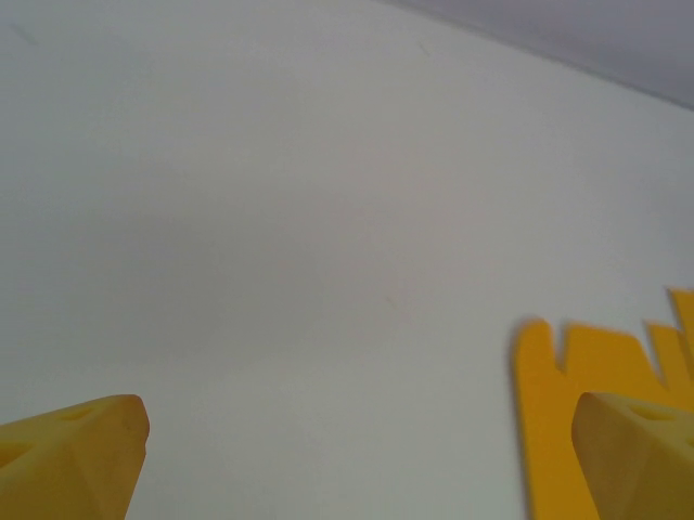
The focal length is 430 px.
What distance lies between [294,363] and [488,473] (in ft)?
0.428

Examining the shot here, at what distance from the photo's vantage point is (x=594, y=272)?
0.367m

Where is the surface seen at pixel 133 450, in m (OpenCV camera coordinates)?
(-0.047, 0.043, 0.094)

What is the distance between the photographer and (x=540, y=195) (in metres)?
0.386

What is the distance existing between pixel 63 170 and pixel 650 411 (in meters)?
0.270

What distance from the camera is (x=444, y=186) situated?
34.0 centimetres

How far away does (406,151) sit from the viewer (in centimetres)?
34.2

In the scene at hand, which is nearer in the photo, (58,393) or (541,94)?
(58,393)

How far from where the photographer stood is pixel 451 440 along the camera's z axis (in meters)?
0.245

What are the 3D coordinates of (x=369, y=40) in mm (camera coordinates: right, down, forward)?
(24, -202, 390)

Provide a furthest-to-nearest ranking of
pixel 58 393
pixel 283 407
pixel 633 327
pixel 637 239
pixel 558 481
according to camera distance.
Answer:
pixel 637 239 > pixel 633 327 > pixel 558 481 > pixel 283 407 > pixel 58 393

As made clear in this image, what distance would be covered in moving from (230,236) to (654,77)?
1.993ft

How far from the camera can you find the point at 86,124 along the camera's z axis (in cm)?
24.6

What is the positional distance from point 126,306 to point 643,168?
54.4 cm

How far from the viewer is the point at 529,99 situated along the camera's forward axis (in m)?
0.455

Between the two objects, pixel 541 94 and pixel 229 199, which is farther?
pixel 541 94

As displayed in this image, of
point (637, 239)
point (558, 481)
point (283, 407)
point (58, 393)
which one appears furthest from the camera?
point (637, 239)

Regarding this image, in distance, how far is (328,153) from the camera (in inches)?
12.16

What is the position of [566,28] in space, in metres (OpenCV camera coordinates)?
(0.255, -0.265, 0.481)

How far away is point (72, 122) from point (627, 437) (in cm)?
29.0

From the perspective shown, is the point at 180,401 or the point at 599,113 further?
the point at 599,113

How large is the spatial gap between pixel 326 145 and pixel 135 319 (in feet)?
0.582

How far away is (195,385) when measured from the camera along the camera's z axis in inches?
8.15
